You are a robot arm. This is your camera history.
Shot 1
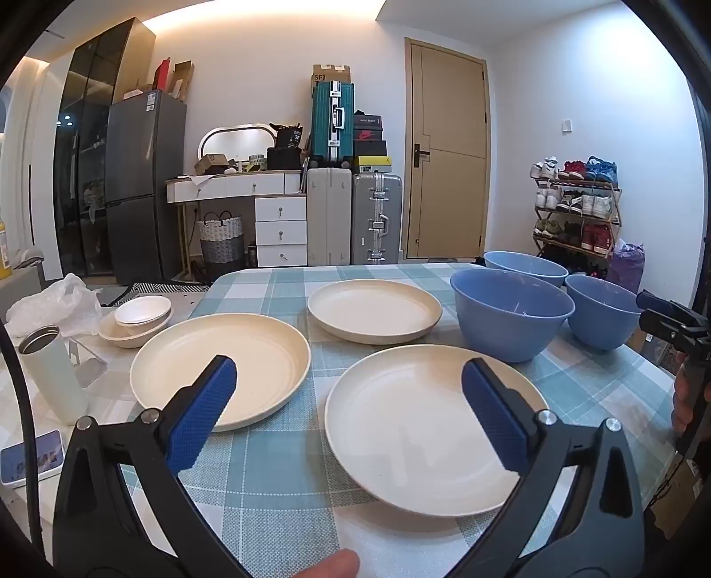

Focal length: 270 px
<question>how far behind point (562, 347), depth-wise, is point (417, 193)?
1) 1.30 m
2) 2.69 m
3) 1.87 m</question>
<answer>2) 2.69 m</answer>
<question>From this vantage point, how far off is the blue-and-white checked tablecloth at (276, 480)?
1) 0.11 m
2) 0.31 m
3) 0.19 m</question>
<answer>3) 0.19 m</answer>
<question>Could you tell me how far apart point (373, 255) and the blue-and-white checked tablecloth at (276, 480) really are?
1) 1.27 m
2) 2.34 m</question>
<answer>2) 2.34 m</answer>
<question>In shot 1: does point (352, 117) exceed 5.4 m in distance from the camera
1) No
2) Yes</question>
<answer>1) No</answer>
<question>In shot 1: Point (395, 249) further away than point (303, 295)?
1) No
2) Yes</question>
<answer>2) Yes</answer>
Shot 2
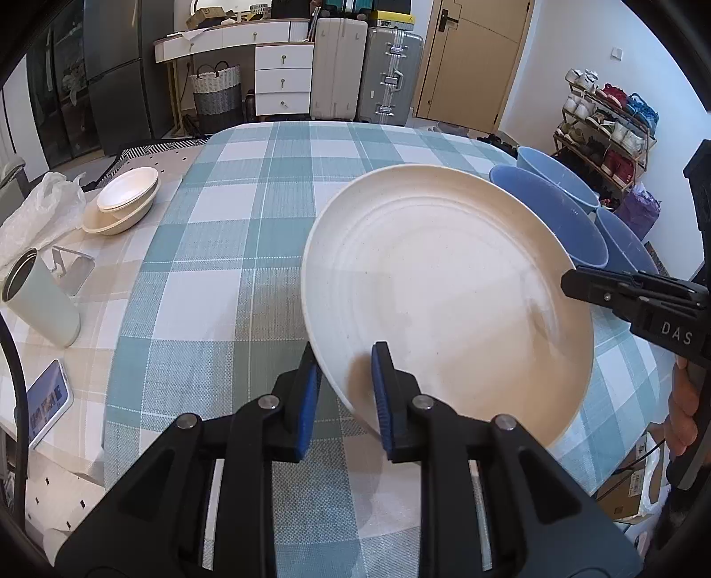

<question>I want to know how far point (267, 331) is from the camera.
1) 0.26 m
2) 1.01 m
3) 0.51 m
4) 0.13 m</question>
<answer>1) 0.26 m</answer>
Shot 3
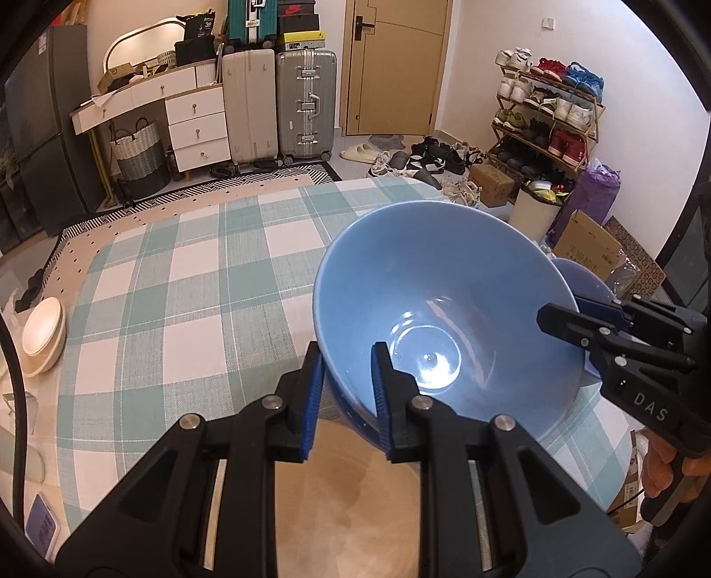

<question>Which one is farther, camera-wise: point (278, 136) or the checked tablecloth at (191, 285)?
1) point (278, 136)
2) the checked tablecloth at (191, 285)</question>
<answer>1) point (278, 136)</answer>
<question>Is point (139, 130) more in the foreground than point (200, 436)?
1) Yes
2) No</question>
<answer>2) No</answer>
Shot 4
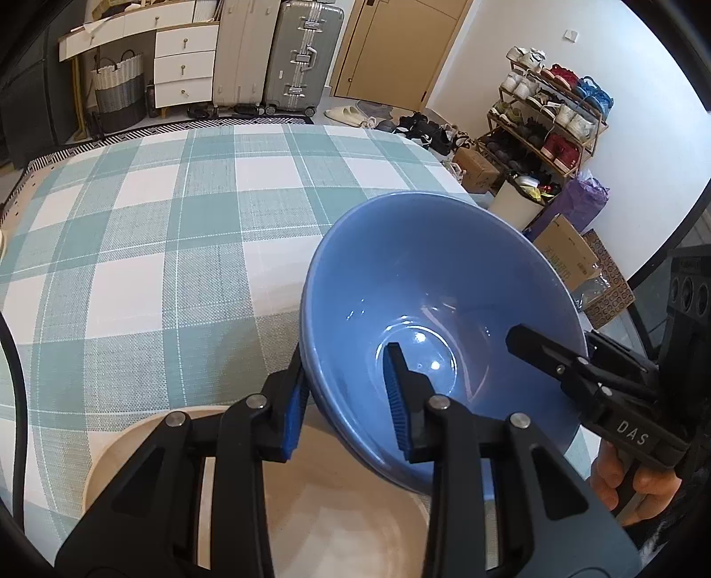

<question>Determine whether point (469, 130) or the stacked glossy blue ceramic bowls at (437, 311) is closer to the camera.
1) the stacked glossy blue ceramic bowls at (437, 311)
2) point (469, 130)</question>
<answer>1) the stacked glossy blue ceramic bowls at (437, 311)</answer>
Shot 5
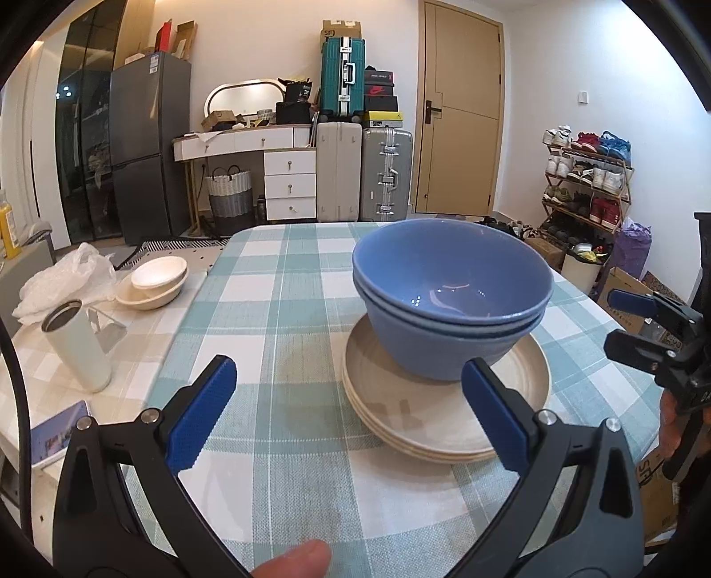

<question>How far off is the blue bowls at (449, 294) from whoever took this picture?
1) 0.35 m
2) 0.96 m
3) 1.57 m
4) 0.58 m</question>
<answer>1) 0.35 m</answer>
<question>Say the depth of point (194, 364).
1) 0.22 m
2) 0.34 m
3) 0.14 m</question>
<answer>2) 0.34 m</answer>
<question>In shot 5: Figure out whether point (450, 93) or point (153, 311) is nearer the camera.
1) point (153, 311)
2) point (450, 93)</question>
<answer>1) point (153, 311)</answer>
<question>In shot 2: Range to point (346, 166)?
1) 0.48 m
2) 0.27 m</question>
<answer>1) 0.48 m</answer>
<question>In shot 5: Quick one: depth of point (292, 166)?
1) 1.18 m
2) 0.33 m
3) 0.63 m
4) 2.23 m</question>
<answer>4) 2.23 m</answer>
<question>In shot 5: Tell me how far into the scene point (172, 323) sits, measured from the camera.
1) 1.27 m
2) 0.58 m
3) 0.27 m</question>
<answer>2) 0.58 m</answer>
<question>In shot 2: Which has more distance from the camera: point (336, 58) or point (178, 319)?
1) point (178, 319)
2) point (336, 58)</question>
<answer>2) point (336, 58)</answer>
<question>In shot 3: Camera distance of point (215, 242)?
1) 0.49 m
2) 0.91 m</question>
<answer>1) 0.49 m</answer>
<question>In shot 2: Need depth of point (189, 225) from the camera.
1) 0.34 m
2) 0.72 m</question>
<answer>1) 0.34 m</answer>
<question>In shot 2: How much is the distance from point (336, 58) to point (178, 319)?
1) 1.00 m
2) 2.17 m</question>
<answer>2) 2.17 m</answer>
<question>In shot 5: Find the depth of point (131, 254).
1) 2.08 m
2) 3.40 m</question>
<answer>1) 2.08 m</answer>
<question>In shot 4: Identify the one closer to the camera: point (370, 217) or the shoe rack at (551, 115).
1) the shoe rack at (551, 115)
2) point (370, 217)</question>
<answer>2) point (370, 217)</answer>
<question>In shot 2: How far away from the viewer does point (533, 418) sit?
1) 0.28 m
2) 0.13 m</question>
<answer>2) 0.13 m</answer>
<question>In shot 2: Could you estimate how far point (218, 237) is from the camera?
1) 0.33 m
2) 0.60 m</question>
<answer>1) 0.33 m</answer>
